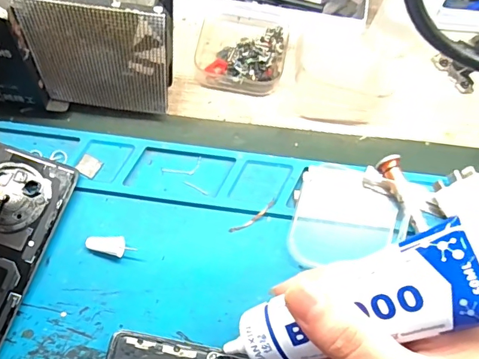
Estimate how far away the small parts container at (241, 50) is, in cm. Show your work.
Opposite edges: (196, 45), (284, 61)
Actual size ~ 6.4 cm
Size in pixels = sqrt((284 - 196)**2 + (61 - 45)**2) = 89 px
Focal length ~ 430 px
Depth = focal length * actual size / size in pixels = 430 * 6.4 / 89 = 30.9 cm
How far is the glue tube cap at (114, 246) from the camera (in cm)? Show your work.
Opposite edges: (85, 248), (136, 248)
Actual size ~ 3.0 cm
Size in pixels = 136 - 85 = 51 px
Depth = focal length * actual size / size in pixels = 430 * 3.0 / 51 = 25.3 cm
